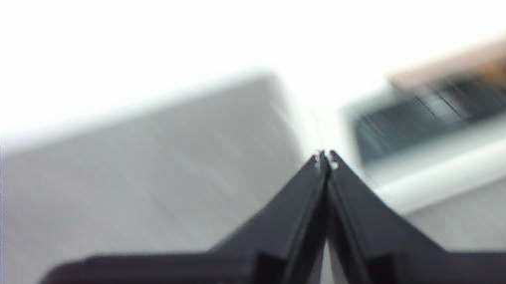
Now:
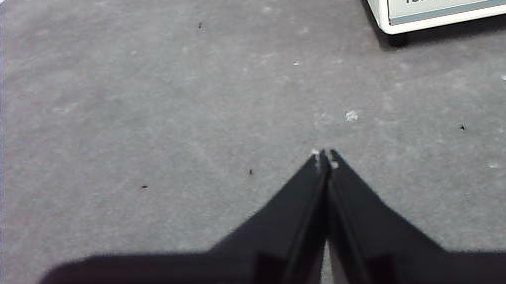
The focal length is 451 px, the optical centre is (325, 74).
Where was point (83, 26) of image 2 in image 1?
[35, 214]
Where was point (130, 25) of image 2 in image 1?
[84, 209]
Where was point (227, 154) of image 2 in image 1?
out of view
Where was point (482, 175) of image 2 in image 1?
out of view
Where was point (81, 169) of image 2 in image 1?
out of view
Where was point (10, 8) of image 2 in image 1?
out of view
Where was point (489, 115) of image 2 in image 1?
out of view
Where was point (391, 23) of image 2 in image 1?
hidden
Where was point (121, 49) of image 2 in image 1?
[82, 244]
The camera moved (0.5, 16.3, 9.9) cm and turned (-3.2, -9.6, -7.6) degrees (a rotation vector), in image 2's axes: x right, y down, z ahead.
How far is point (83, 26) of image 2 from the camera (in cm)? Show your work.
In image 1: (35, 214)
Lens distortion: small
Without the rotation = (35, 214) rotated by (3.2, 9.6, 7.6) degrees = (123, 145)
Shift in y = 145 − 26 = 119 px
Pixels from centre = 145 − 74 = 71 px
Depth = (focal length × move down − pixels from centre × move ahead) / shift = (451 × 16.3 − 71 × 9.9) / 119 = (7351.3 − 702.9) / 119 = 6648.4 / 119 = 55.9 cm
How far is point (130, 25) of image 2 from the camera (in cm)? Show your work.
In image 1: (84, 209)
Lens distortion: small
Without the rotation = (84, 209) rotated by (3.2, 9.6, 7.6) degrees = (164, 148)
Shift in y = 148 − 25 = 123 px
Pixels from centre = 148 − 74 = 74 px
Depth = (focal length × move down − pixels from centre × move ahead) / shift = (451 × 16.3 − 74 × 9.9) / 123 = (7351.3 − 732.6) / 123 = 6618.7 / 123 = 53.8 cm
